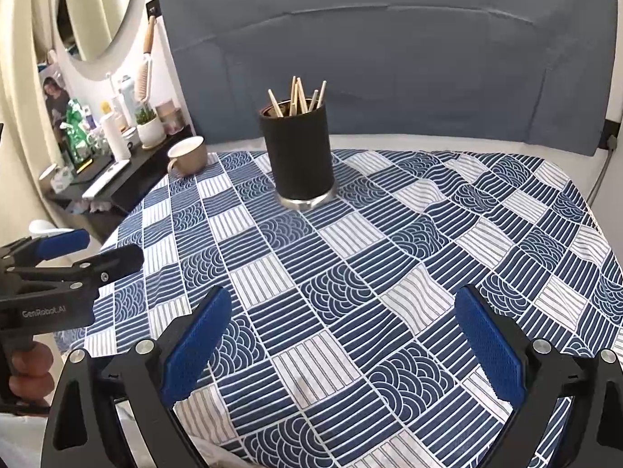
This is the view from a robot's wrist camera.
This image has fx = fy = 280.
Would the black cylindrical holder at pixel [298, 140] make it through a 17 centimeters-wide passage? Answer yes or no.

Yes.

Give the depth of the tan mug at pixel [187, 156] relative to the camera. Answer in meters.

~0.580 meters.

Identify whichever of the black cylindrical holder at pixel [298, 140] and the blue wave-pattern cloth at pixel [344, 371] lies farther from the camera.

The black cylindrical holder.

